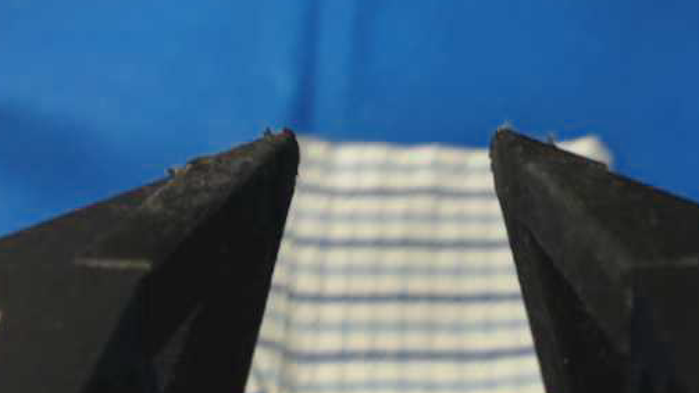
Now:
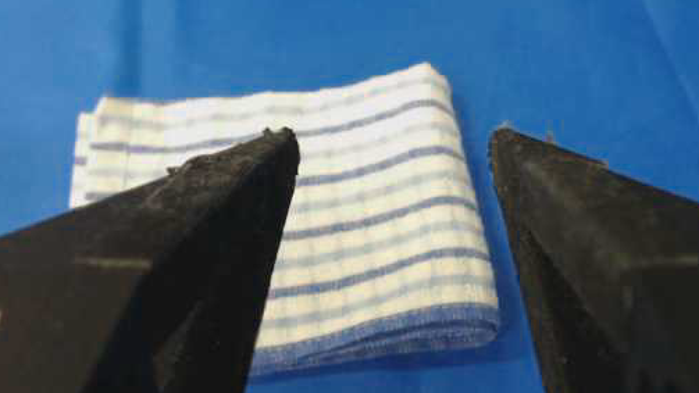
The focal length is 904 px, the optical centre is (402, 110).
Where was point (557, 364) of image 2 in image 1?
on the gripper
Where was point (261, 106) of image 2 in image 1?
[426, 159]
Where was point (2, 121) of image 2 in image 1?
[180, 137]
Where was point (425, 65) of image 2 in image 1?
[590, 140]
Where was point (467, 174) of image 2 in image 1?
hidden
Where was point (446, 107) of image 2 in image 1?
hidden
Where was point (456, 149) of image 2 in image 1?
hidden
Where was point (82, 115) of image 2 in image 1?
hidden
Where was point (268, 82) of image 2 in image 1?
[432, 131]
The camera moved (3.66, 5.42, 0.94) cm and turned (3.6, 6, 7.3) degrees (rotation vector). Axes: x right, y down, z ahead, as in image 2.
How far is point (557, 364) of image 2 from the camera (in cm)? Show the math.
Match in image 1: it moves with the camera, so can't triangulate
Estimated depth ≈ 12.1 cm
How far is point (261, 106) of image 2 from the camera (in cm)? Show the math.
Match in image 1: (426, 159)
Lens distortion: small
Without the rotation = (426, 159) rotated by (-3.6, -6, -7.3) degrees = (341, 219)
Disparity in y = 219 − 106 = 113 px
Pixels from centre = 219 − 110 = 109 px
Depth = (focal length × move down − pixels from centre × move ahead) / disparity = (904 × 5.42 − 109 × 0.94) / 113 = (4899.68 − 102.46) / 113 = 4797.22 / 113 = 42.5 cm
